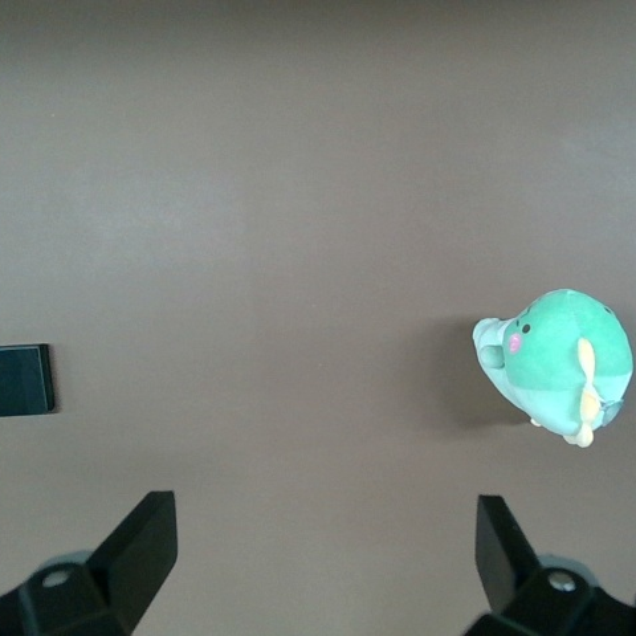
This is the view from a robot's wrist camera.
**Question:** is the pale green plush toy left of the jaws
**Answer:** no

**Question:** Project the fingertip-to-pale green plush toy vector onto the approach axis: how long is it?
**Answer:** 244 millimeters

